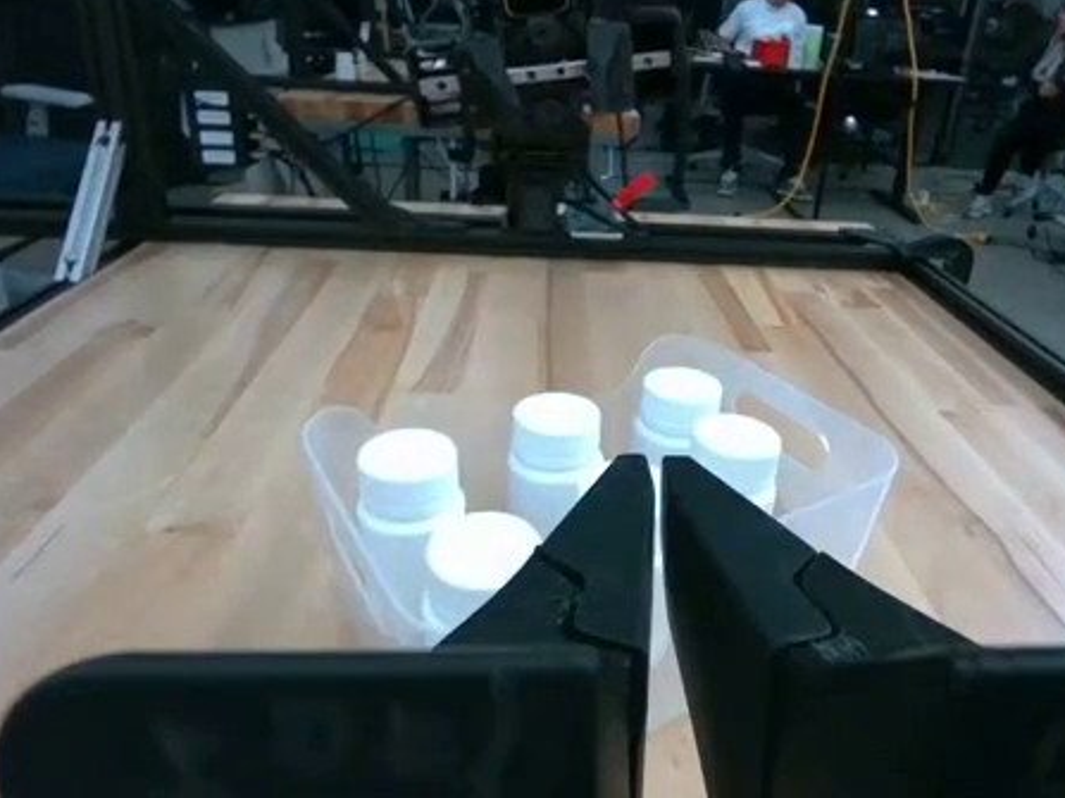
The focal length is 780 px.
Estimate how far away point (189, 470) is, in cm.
39.7
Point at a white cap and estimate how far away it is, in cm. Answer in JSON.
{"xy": [558, 418], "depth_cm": 31.9}
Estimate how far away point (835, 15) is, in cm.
385.1
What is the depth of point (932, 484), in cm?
42.9
